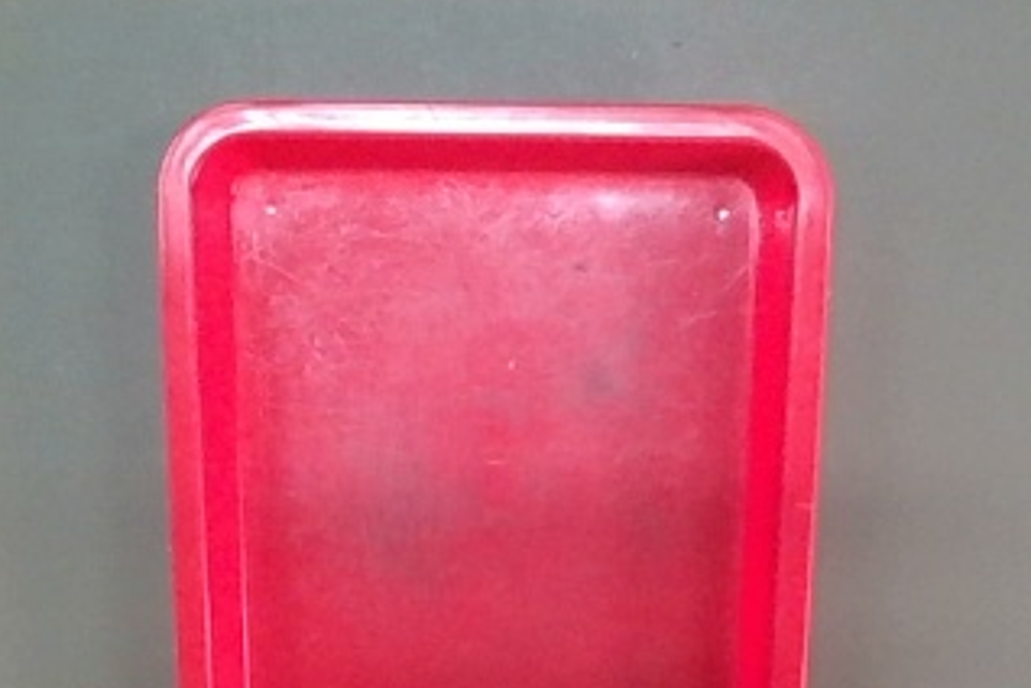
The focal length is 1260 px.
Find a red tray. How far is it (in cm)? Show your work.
Position in the image: (497, 355)
Endpoints: (173, 499), (812, 499)
Span in the image = 812 - 173 = 639 px
Physical span ~ 26.0 cm
Distance from the camera = focal length * physical span / span in the image = 1260 * 26.0 / 639 = 51.3 cm
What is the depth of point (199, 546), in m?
0.512
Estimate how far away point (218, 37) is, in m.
0.505
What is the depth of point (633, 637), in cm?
55.4
